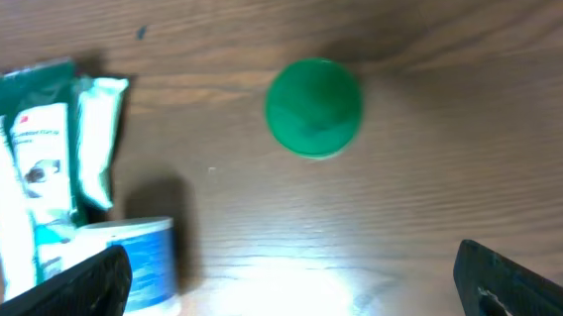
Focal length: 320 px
Input: Which gripper-frame move puts the fingers right at the green embossed plastic lid (inches)?
Output: right 1 in, up 1 in, forward 5 in
Input: For alignment with the white plastic container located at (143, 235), what lateral step should the arm take?
A: right 5 in B: left 5 in
Output: B: left 5 in
Input: How far to go forward till I'm level with the white plastic container?
A: 10 in B: 40 in C: 20 in D: 5 in
Output: D: 5 in
